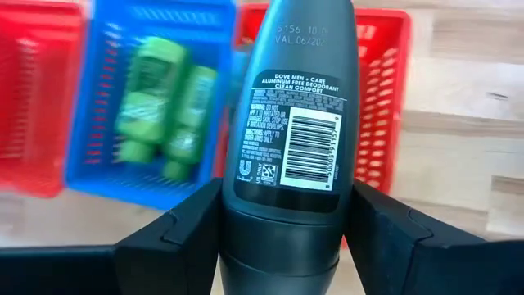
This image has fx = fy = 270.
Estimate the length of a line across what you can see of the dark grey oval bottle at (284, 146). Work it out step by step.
Real span ~ 4.0 cm
Edges: (230, 141), (353, 154)
Apparent span = sqrt((353 - 230)**2 + (154 - 141)**2) = 124 px
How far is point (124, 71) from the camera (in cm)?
23.3
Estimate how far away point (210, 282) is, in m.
0.08
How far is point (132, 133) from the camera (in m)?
0.20
